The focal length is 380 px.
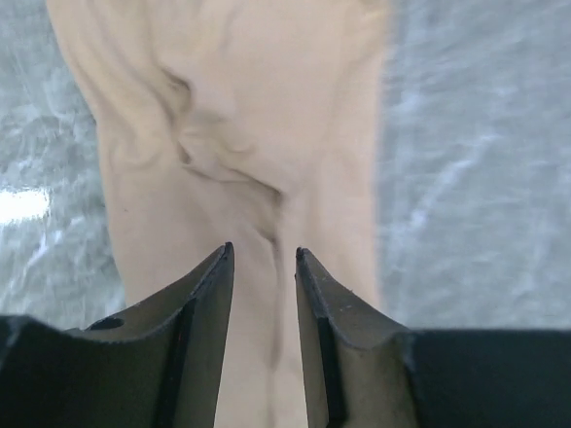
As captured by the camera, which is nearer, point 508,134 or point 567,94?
point 508,134

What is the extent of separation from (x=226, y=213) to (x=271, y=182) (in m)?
0.04

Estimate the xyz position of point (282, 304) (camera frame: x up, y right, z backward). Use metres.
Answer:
(-0.073, -0.003, -0.305)

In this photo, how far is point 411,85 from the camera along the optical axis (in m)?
0.36

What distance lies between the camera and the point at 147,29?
24.9 cm

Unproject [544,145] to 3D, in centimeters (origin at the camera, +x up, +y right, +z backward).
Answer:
(8.6, 32.4, -47.6)

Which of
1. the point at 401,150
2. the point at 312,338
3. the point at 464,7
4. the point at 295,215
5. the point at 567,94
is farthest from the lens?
the point at 567,94

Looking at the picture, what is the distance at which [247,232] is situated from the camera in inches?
11.37

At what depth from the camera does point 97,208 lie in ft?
0.78

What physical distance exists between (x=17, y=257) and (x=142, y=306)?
183mm

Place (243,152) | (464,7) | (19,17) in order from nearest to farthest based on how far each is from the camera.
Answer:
(19,17), (243,152), (464,7)

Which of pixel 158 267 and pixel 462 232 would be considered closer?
pixel 158 267

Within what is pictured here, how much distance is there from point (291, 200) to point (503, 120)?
11.56 inches

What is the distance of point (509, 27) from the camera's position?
435mm

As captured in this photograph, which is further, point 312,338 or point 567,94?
point 567,94

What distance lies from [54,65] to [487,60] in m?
0.42

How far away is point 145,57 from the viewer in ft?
0.82

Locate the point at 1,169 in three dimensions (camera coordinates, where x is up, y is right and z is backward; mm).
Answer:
(25, -164, -214)

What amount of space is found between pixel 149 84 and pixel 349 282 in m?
0.23

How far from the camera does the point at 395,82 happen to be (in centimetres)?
35.5

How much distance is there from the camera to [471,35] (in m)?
0.41

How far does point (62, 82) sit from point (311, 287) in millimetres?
214

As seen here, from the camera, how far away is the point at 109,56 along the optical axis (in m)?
0.24
